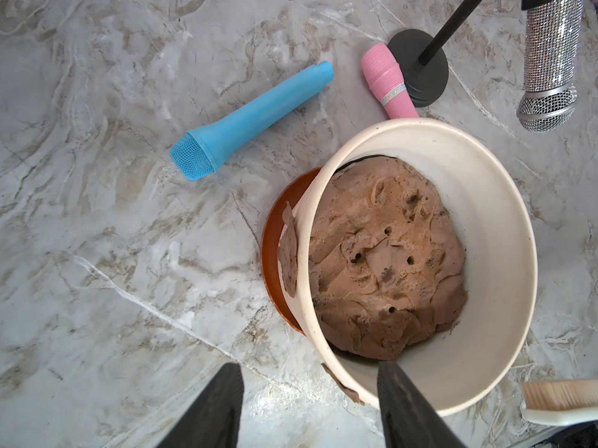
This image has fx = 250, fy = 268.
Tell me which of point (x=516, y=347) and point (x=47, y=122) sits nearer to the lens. point (x=516, y=347)
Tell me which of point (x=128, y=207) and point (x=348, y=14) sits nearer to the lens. point (x=128, y=207)
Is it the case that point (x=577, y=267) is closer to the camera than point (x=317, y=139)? No.
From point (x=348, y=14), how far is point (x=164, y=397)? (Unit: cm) 53.9
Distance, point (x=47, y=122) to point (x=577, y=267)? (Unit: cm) 80.9
